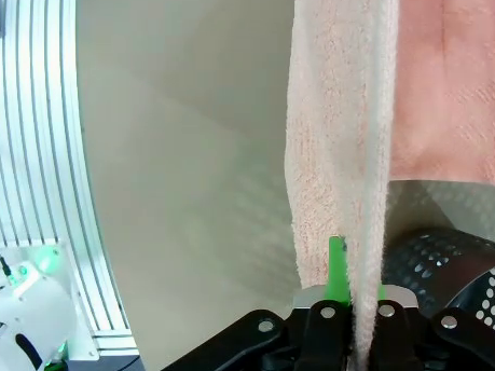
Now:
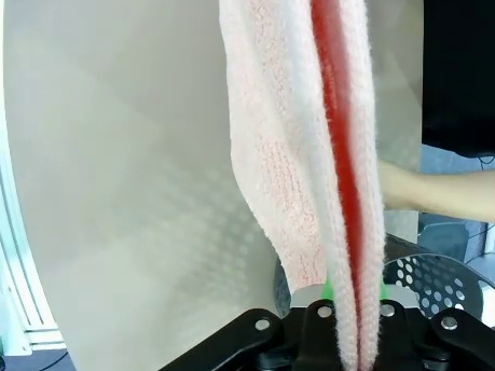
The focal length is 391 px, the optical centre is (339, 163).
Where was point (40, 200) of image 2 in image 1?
[119, 203]
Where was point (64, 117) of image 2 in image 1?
[147, 118]
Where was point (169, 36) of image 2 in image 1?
[259, 35]
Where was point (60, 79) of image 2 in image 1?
[143, 79]
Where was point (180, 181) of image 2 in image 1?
[271, 185]
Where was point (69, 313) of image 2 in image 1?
[145, 319]
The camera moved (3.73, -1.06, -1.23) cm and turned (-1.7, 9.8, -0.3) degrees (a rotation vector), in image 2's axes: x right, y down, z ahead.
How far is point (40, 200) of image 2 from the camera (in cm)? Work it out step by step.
In image 1: (119, 203)
Lens distortion: too large to triangulate
Estimated depth ≈ 39.2 cm
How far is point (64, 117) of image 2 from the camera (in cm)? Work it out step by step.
In image 1: (147, 118)
Lens distortion: too large to triangulate
Estimated depth ≈ 39.0 cm
